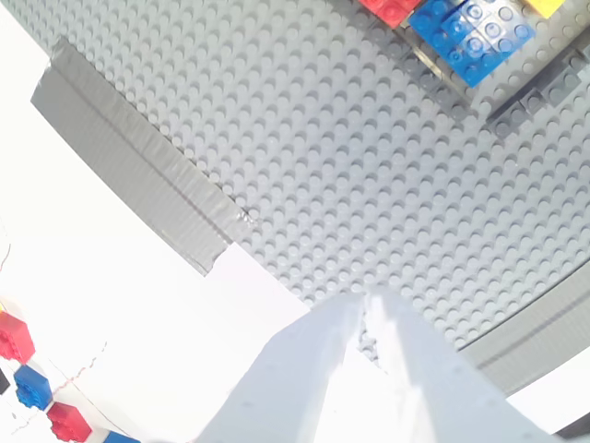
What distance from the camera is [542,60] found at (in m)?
0.17

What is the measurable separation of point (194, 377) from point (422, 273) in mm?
161

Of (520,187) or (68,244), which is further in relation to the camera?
(68,244)

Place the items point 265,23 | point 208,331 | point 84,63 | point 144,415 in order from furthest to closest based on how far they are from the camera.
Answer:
point 144,415 > point 208,331 > point 84,63 > point 265,23

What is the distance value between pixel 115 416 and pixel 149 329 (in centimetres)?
12.9

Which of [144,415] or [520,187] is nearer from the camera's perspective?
[520,187]

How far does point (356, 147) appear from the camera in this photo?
20.1 centimetres

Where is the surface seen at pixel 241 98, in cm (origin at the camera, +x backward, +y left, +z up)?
(-20.5, 3.4, 4.3)

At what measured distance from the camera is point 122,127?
224 mm

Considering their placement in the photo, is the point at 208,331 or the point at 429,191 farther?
the point at 208,331

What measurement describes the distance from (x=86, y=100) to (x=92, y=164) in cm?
3.6

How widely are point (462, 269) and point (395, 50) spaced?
0.326 feet

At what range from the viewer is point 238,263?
0.24 metres

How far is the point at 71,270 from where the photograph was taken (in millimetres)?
276

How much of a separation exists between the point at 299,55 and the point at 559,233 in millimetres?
132

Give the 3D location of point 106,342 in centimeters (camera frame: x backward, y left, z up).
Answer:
(-29.6, 14.5, -9.4)

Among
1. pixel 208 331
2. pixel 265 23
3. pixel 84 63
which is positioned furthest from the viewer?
pixel 208 331

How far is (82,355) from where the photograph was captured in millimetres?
311

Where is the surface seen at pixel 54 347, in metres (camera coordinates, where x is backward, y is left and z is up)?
(-0.318, 0.207, -0.112)

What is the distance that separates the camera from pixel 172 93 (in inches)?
8.24

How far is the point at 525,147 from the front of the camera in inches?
7.27

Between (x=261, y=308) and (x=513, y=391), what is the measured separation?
144 mm

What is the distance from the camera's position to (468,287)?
21.6cm
